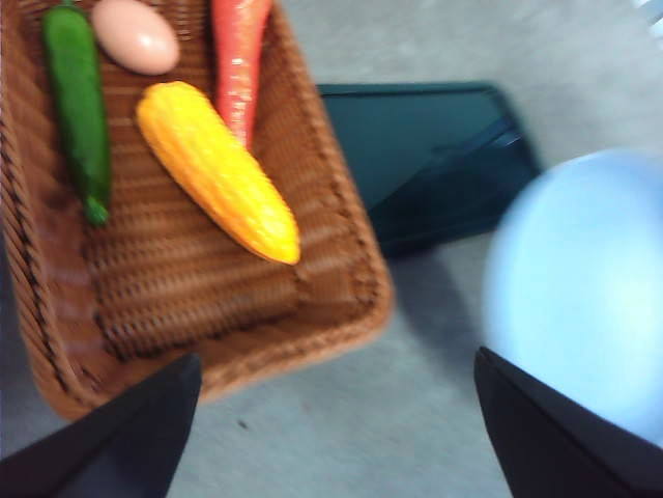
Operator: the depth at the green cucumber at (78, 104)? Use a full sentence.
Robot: The estimated depth of the green cucumber at (78, 104) from the camera is 287mm.
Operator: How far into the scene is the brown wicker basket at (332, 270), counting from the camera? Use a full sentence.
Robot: The photo places the brown wicker basket at (332, 270) at a depth of 323mm.
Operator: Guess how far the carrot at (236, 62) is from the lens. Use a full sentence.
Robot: From the lens, the carrot at (236, 62) is about 333mm away.
